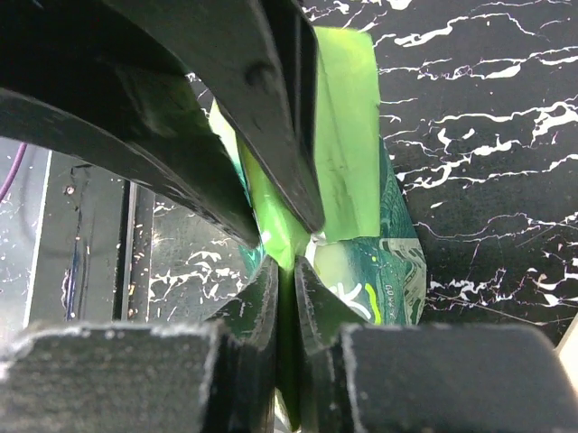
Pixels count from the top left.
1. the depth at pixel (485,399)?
Approximately 3.0 cm.
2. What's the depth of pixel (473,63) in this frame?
Approximately 31.8 cm.
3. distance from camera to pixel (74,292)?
Approximately 39.7 cm.
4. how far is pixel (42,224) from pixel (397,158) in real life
Approximately 42.7 cm.
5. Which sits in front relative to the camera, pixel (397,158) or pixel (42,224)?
Pixel (397,158).
